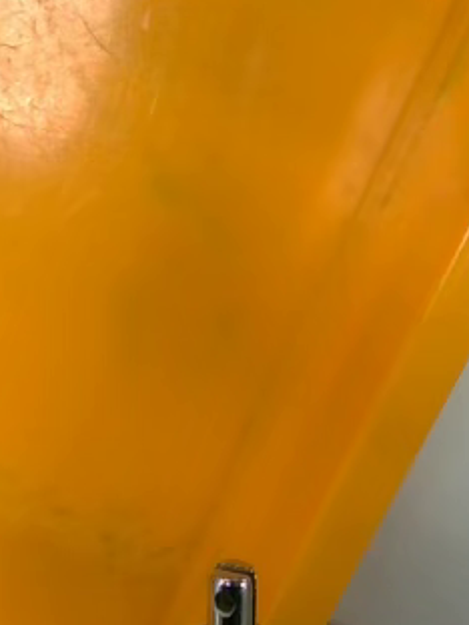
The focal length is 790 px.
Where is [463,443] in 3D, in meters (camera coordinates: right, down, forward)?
(0.076, 0.044, 0.257)

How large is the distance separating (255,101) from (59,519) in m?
0.138

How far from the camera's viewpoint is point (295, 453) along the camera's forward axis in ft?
0.686

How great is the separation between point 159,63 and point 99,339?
79 mm

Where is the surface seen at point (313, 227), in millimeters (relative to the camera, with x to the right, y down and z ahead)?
(23, -24, 236)

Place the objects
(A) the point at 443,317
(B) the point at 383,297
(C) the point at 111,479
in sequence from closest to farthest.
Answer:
(A) the point at 443,317 < (B) the point at 383,297 < (C) the point at 111,479

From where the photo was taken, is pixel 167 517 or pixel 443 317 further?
pixel 167 517

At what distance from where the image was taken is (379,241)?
8.41 inches

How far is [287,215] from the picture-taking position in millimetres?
234

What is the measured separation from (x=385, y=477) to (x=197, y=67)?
0.122 metres

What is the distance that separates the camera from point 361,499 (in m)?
0.181

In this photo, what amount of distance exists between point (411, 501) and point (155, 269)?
11.5 cm

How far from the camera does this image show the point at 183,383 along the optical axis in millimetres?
239

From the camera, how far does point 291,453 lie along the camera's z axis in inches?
8.36

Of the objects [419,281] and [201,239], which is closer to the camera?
[419,281]

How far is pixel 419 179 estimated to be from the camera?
0.205 meters

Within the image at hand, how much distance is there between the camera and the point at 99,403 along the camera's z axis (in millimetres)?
236

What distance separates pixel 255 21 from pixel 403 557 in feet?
0.575

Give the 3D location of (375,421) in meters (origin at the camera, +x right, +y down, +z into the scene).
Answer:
(0.032, 0.025, 0.178)

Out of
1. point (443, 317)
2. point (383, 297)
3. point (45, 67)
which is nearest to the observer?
point (443, 317)

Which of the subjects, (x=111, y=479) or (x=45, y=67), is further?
(x=111, y=479)

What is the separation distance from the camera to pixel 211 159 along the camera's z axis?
228 millimetres

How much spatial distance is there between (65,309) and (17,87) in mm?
61
